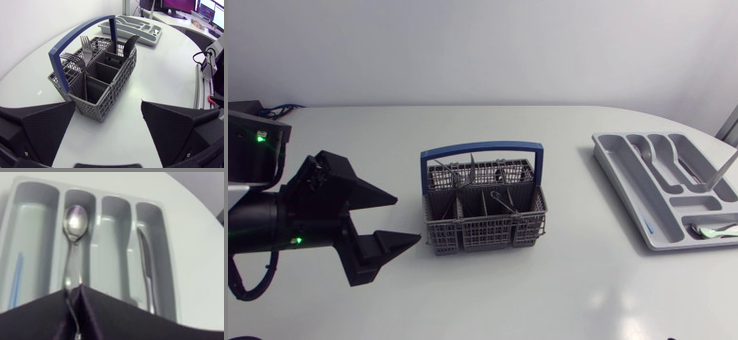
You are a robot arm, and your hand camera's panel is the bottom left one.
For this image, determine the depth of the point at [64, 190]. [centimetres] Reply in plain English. The point at [64, 190] is at a depth of 44.2 cm.
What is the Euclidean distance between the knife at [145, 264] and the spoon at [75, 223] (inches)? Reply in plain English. A string stretched from the knife at [145, 264] to the spoon at [75, 223] would measure 5.7 in.
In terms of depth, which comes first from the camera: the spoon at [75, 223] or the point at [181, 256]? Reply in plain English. When the spoon at [75, 223] and the point at [181, 256] are compared by distance to the camera, the closer is the spoon at [75, 223].
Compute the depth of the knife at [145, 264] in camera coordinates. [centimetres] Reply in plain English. From the viewpoint of this photo, the knife at [145, 264] is 48.1 cm away.
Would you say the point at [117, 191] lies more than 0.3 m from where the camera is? yes
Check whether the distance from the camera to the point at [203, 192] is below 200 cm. yes
